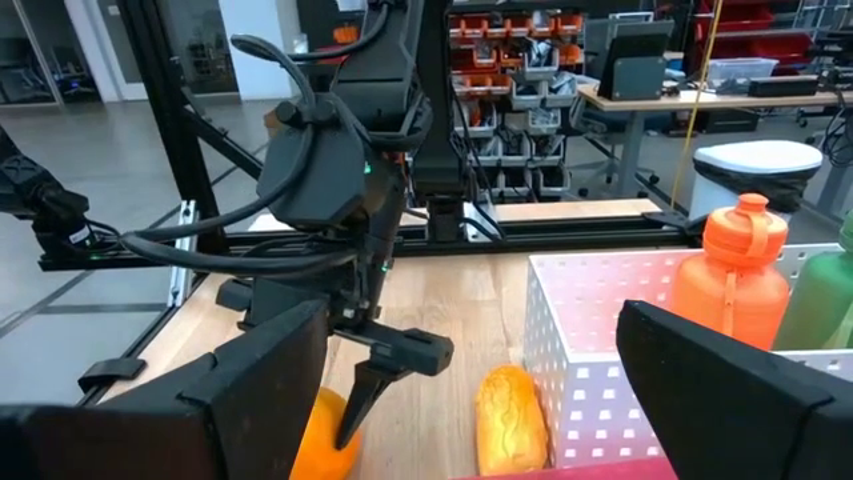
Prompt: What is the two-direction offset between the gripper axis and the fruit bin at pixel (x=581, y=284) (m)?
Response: Go 0.127 meters to the right and 0.117 meters down.

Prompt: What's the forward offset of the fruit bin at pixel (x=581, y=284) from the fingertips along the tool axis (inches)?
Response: Close to 10.0 inches.

